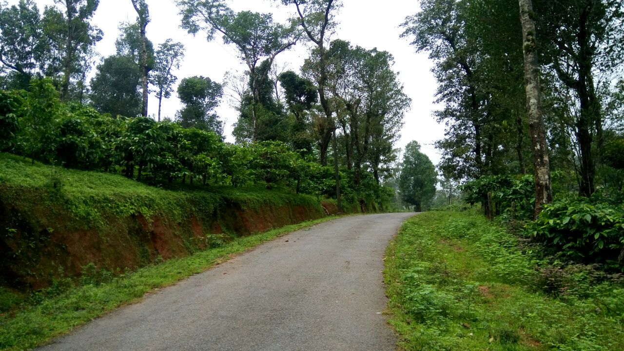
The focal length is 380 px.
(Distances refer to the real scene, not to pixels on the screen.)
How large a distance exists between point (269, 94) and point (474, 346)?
32.4m

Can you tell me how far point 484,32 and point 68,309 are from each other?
14.2 meters

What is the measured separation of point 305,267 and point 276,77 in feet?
92.5

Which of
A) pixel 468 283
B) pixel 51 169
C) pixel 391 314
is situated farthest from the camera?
pixel 51 169

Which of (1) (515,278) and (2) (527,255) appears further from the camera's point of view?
(2) (527,255)

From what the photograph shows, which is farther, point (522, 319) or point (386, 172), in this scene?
point (386, 172)

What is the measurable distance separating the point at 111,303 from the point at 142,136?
6413mm

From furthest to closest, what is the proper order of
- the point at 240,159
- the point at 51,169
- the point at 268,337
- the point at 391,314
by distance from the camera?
the point at 240,159 > the point at 51,169 > the point at 391,314 > the point at 268,337

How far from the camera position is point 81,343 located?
4613 millimetres

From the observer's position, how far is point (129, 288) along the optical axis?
682cm

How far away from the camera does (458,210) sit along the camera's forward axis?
3334 cm

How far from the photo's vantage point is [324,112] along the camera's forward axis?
28.7 meters

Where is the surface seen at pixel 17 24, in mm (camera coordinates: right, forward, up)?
(-20821, 26750, 10712)

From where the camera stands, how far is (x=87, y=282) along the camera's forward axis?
22.8 ft

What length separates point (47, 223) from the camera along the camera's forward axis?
6816 millimetres

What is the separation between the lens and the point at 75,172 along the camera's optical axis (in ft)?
31.0

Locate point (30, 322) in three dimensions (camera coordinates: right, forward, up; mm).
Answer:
(-3784, 5090, -1979)

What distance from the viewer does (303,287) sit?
6926 millimetres

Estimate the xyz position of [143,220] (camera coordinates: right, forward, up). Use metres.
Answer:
(-4.11, 9.20, -1.09)

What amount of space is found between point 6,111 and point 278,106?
2718 cm

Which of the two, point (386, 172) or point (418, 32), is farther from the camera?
point (386, 172)

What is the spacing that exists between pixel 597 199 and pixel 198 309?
10510 mm

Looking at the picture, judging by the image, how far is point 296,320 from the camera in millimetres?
5273
